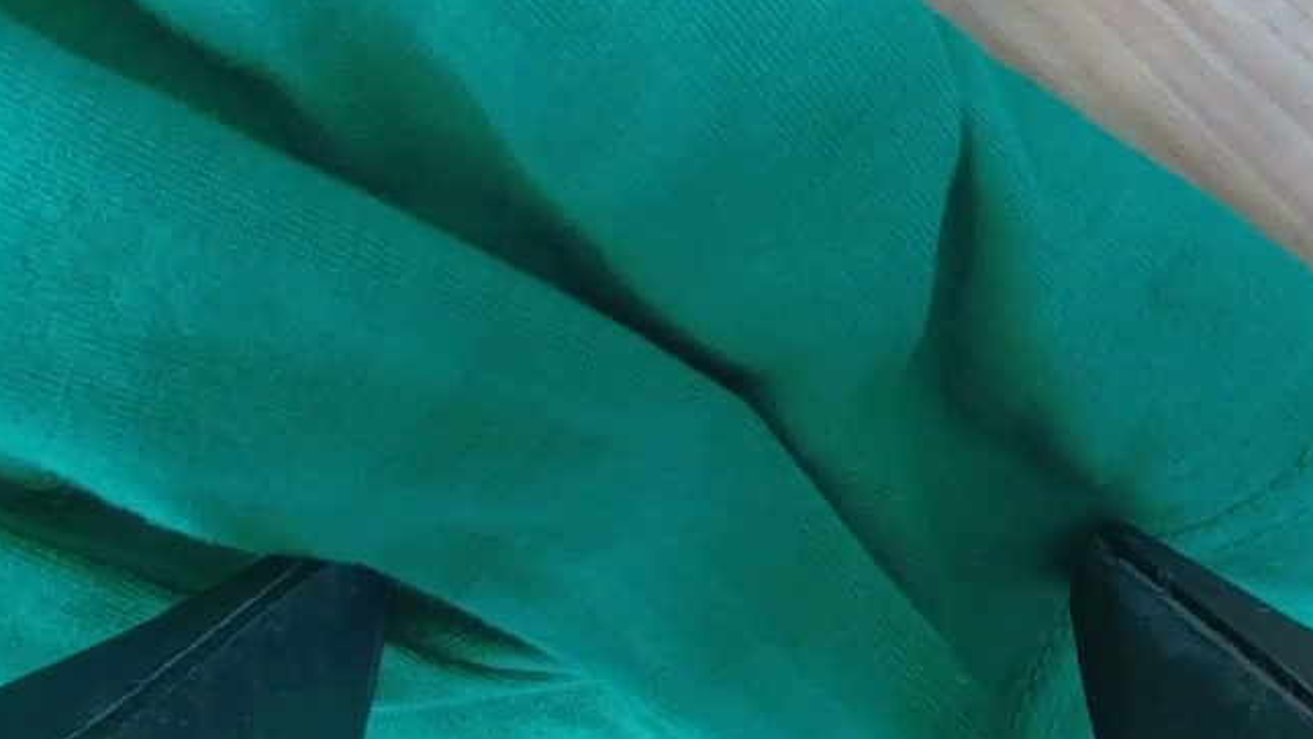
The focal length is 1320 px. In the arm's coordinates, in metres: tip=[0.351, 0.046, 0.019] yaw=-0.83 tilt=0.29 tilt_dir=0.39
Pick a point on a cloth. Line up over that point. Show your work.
Cloth: at (195, 150)
Going straight down, the gripper lands at: (721, 548)
Offset right in the picture ≈ -0.046 m
Offset up in the picture ≈ 0.052 m
Picture right, in the arm's axes = (cos(yaw), sin(yaw)) = (cos(-0.83), sin(-0.83)) = (0.675, -0.738)
Picture up, in the arm's axes = (-sin(yaw), cos(yaw)) = (0.738, 0.675)
Move = offset right * picture right + offset up * picture up = -0.046 * (0.675, -0.738) + 0.052 * (0.738, 0.675) = (0.007, 0.069) m
Goal = tip + move = (0.351, 0.046) + (0.007, 0.069) = (0.358, 0.115) m
Distance to move = sqrt(0.007^2 + 0.069^2) = 0.069 m
Lined up before the move (within 0.02 m)? 0.069 >= 0.02, so no
